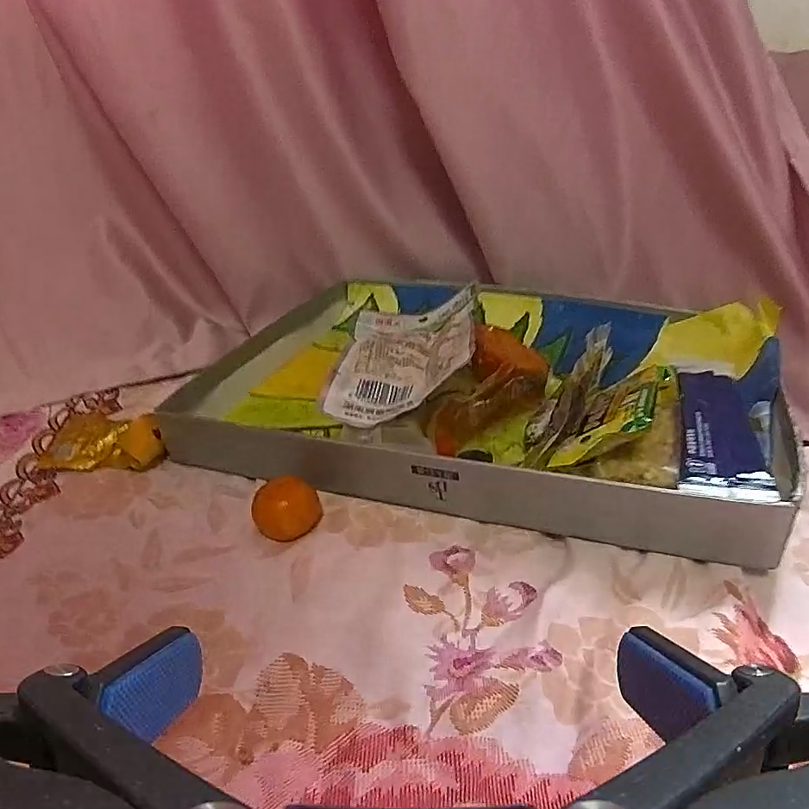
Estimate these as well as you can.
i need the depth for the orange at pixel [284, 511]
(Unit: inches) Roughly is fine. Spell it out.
Twelve inches
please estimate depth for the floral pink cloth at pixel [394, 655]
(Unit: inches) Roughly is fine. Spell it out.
Ten inches
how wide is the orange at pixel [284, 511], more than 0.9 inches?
Yes
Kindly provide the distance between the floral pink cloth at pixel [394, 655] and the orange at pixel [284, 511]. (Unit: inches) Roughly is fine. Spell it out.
Four inches
